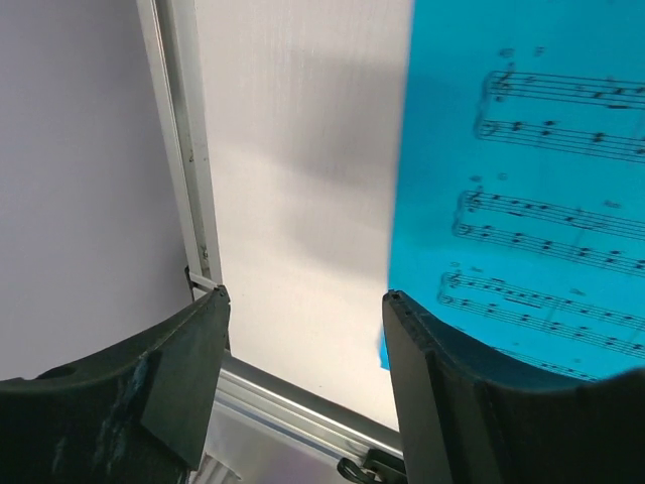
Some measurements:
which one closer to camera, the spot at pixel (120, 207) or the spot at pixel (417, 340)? the spot at pixel (417, 340)
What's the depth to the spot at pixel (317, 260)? 200 millimetres
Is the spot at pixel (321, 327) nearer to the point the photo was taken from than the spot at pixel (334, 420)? yes
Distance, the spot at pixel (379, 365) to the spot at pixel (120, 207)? 176 millimetres
